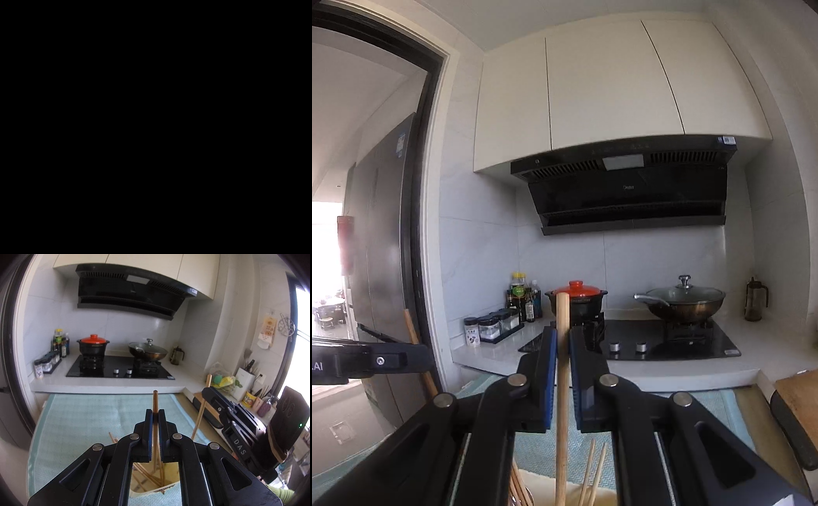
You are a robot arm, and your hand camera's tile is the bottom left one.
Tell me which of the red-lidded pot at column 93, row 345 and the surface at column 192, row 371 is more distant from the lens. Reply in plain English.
Seen from the camera, of the red-lidded pot at column 93, row 345 and the surface at column 192, row 371 the further one is the surface at column 192, row 371.
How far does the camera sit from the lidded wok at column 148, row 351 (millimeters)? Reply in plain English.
The distance between the lens and the lidded wok at column 148, row 351 is 809mm.
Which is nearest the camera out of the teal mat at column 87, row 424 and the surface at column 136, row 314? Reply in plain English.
Of the teal mat at column 87, row 424 and the surface at column 136, row 314, nearest the camera position is the teal mat at column 87, row 424.
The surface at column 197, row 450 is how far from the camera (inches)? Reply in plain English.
The surface at column 197, row 450 sits 2.7in from the camera.
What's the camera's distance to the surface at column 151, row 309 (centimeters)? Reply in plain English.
The surface at column 151, row 309 has a depth from the camera of 93.1cm.
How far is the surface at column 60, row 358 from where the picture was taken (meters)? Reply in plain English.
The surface at column 60, row 358 lies at roughly 0.758m from the camera.
